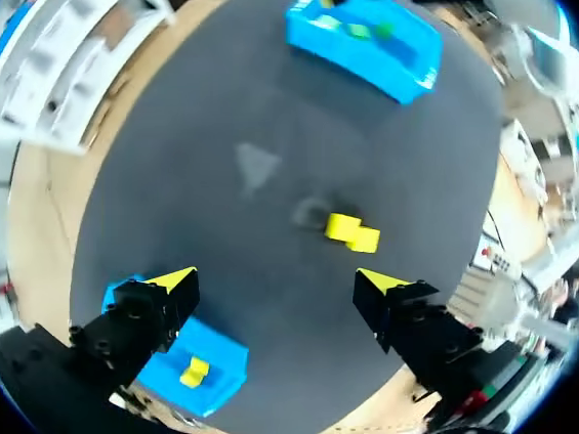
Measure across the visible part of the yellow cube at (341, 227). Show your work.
Physical size ≈ 3.0 cm
Endpoints: (339, 239), (345, 215)
Size in the image = sqrt((345 - 339)^2 + (239 - 215)^2) = 25 px
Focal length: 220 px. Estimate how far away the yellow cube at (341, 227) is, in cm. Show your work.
Depth = focal length * physical size / size in the image = 220 * 3.0 / 25 = 26.4 cm
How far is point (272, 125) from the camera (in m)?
0.292
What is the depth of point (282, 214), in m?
0.286
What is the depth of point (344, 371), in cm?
26.9
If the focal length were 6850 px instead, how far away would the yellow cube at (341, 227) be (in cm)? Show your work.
Depth = focal length * physical size / size in the image = 6850 * 3.0 / 25 = 822.0 cm
